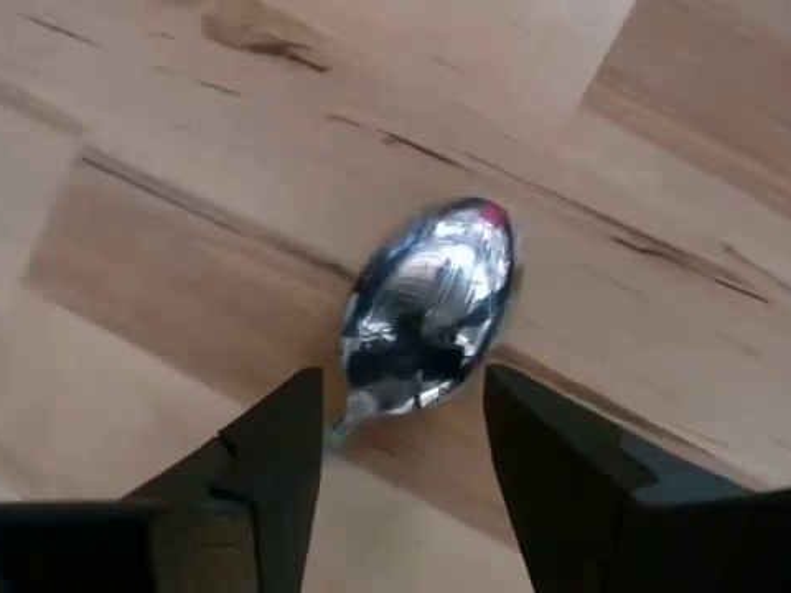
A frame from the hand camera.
Prompt: Along the approach axis only, how far from the fingertips to the silver-bowled spoon at [429, 305]? Roughly is fine.
Response: Close to 21 millimeters.

Prompt: Is the gripper's aim off the silver-bowled spoon at [429, 305] by no more than 22 millimeters?
Response: Yes

